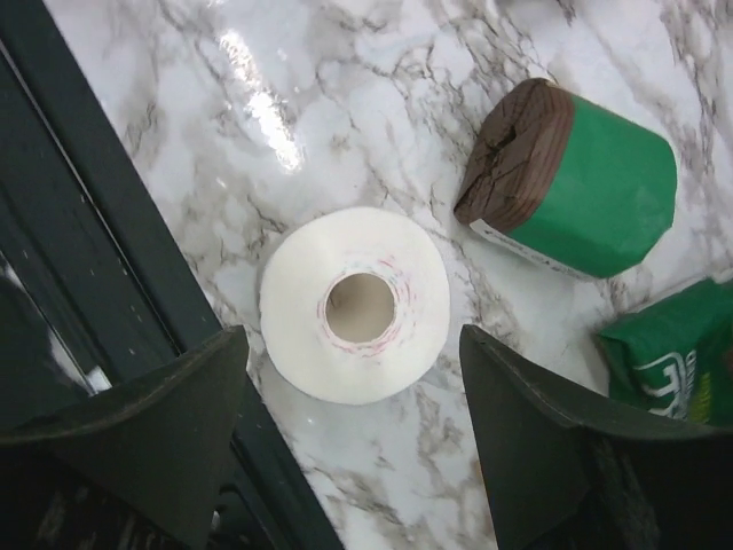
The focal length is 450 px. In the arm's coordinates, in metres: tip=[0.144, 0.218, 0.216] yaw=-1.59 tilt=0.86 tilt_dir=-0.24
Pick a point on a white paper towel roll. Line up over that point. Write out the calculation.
White paper towel roll: at (355, 298)
Going straight down, the gripper lands at: (316, 309)
Gap right in the picture: about 0.024 m
Gap up in the picture: about 0.004 m
Picture right, in the arm's axes = (cos(yaw), sin(yaw)) = (cos(-1.59), sin(-1.59)) = (-0.019, -1.000)
Picture up, in the arm's axes = (-sin(yaw), cos(yaw)) = (1.000, -0.019)
Move = gap right * picture right + gap up * picture up = 0.024 * (-0.019, -1.000) + 0.004 * (1.000, -0.019) = (0.004, -0.024) m
Goal = tip + move = (0.144, 0.218) + (0.004, -0.024) = (0.148, 0.194) m
Length of the move = sqrt(0.004^2 + (-0.024)^2) = 0.024 m
Lined up before the move (within 0.02 m)? 0.024 >= 0.02, so no
